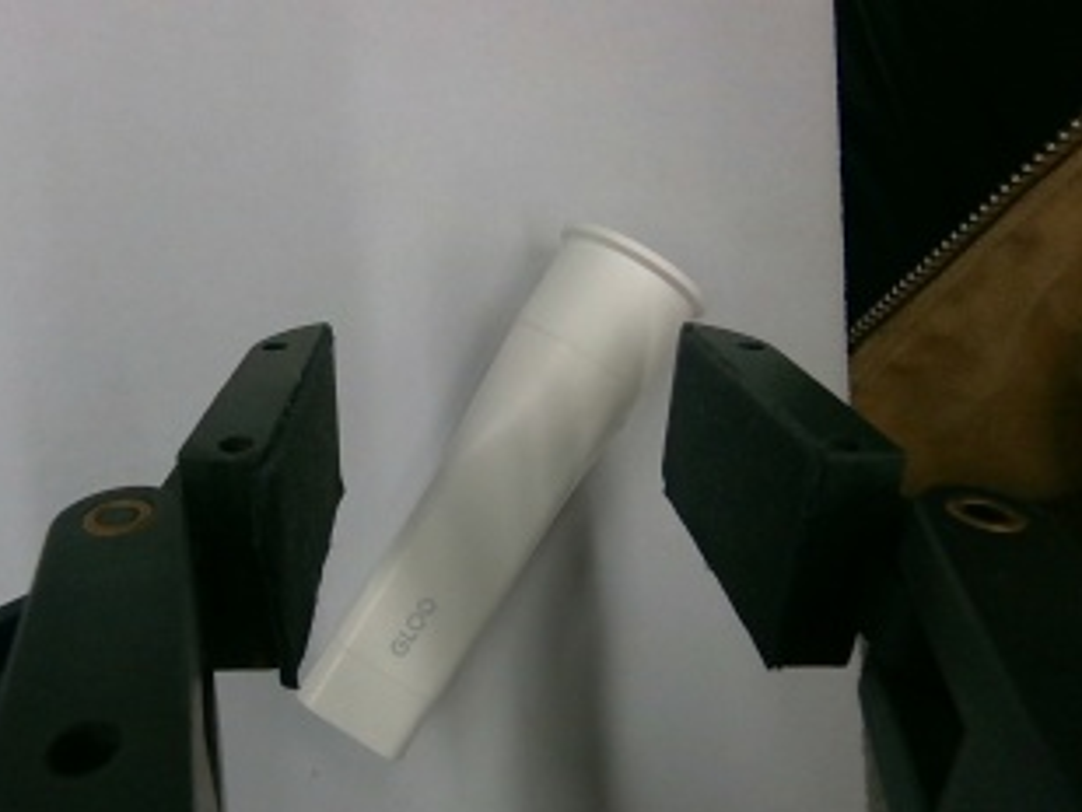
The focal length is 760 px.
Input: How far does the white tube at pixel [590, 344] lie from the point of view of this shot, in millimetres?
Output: 119 mm
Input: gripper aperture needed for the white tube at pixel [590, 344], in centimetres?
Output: 2.0 cm
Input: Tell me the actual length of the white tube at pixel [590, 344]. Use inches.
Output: 3.6 in
